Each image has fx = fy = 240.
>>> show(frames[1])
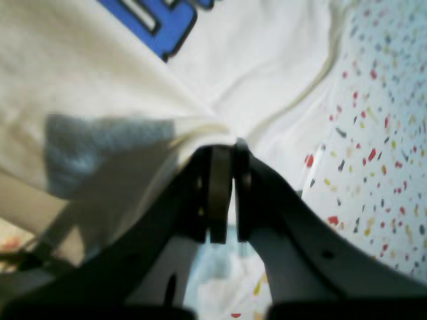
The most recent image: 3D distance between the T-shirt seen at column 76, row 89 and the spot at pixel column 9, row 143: 3.7cm
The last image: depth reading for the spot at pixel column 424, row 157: 33.8cm
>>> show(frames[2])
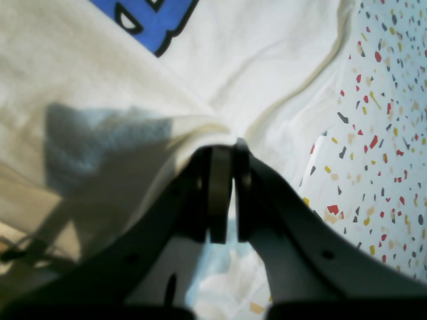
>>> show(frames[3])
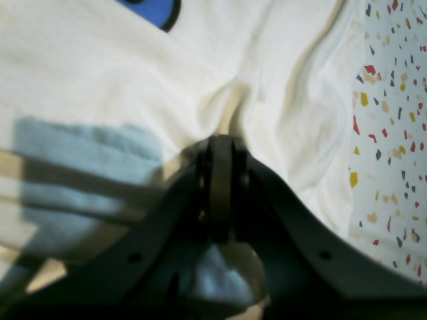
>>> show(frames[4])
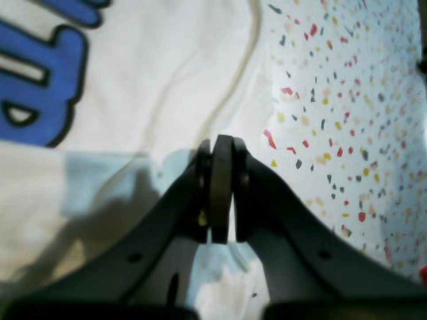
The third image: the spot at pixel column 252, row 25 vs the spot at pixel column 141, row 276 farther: the spot at pixel column 252, row 25
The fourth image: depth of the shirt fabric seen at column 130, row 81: 16.9cm
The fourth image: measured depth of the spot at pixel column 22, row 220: 13.3cm
